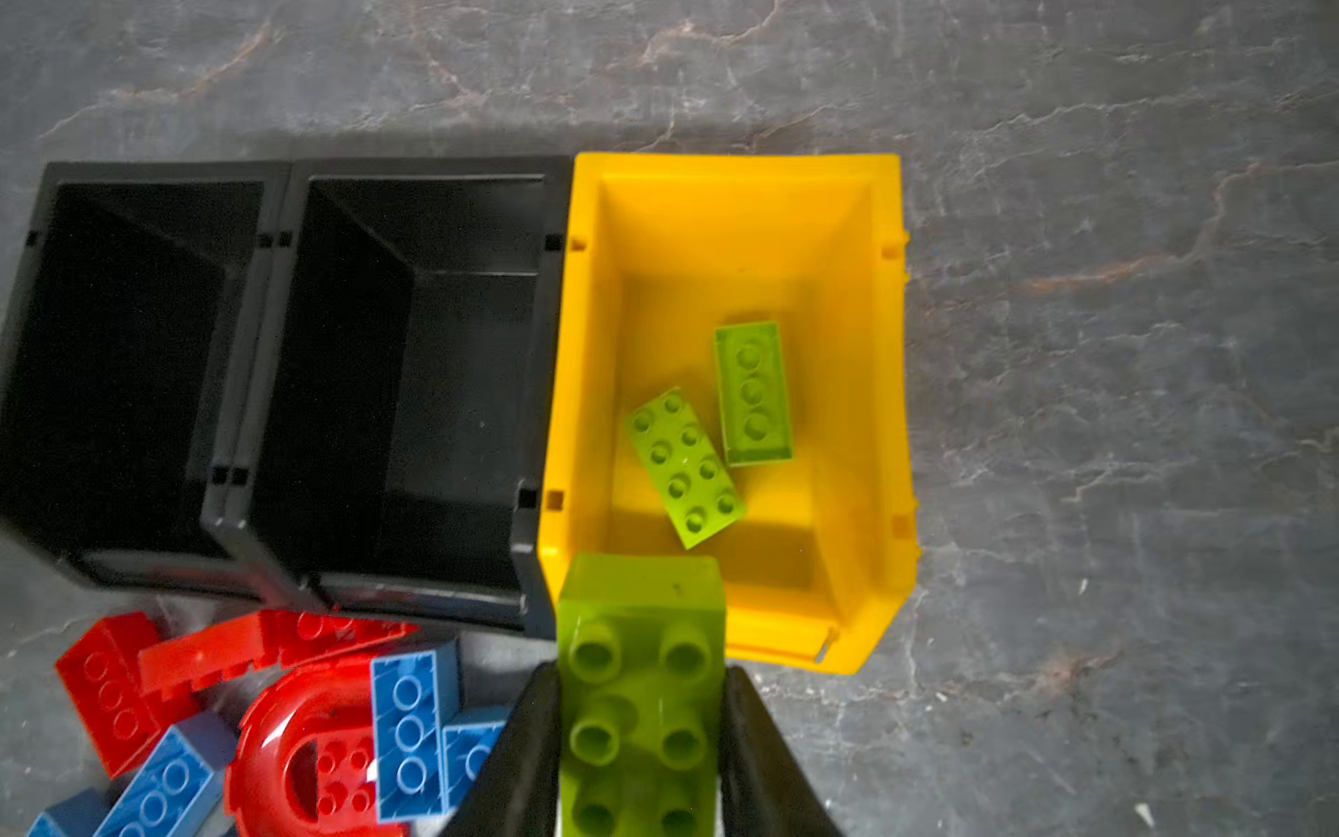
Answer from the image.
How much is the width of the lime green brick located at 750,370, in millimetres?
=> 32 mm
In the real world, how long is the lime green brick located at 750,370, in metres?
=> 0.063 m
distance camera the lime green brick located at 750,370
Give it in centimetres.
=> 22.2 cm
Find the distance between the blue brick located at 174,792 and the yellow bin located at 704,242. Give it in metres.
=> 0.344 m
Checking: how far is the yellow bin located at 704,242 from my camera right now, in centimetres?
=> 21.0 cm
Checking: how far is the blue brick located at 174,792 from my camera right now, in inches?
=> 8.6 in
